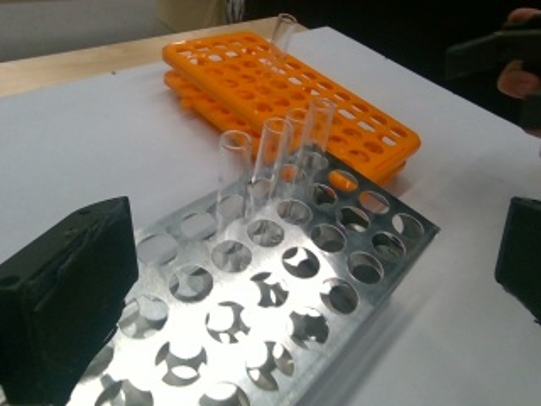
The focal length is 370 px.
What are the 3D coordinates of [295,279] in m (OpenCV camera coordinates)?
(0.011, 0.035, 0.169)

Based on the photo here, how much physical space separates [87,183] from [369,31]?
3.311ft

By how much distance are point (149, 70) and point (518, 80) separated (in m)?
0.364

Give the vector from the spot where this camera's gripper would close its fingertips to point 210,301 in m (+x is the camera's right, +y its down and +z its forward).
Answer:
(-0.037, 0.039, 0.042)

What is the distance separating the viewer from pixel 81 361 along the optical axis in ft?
0.224

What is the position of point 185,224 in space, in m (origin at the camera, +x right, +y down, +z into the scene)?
(-0.042, 0.010, 0.180)

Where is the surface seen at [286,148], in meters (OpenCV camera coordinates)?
(0.009, -0.031, 0.209)

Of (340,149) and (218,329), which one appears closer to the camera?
(218,329)

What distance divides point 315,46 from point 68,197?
43.7 cm

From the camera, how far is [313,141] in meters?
0.223

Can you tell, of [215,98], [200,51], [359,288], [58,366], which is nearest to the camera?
[58,366]

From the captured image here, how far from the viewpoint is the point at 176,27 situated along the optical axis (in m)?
1.966

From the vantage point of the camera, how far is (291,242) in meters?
0.184

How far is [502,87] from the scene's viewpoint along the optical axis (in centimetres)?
29.4

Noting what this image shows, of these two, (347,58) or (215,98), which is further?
(347,58)

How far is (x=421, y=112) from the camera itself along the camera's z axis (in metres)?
0.475

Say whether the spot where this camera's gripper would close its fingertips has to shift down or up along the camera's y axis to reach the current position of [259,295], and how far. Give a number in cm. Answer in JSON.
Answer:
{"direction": "down", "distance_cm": 3.8}

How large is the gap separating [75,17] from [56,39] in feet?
0.436

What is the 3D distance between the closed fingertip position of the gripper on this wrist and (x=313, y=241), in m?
0.081

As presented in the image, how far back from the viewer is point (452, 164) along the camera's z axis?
1.314 ft

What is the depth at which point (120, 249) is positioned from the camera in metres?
0.080

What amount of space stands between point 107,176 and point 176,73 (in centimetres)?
14.2

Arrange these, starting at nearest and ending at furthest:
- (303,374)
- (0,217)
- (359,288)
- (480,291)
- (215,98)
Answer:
(303,374) < (359,288) < (0,217) < (480,291) < (215,98)

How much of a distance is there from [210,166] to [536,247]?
0.896 ft

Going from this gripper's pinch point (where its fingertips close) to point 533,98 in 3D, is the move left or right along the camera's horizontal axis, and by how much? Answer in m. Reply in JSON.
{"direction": "right", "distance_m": 0.132}

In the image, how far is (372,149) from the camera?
31.6 centimetres
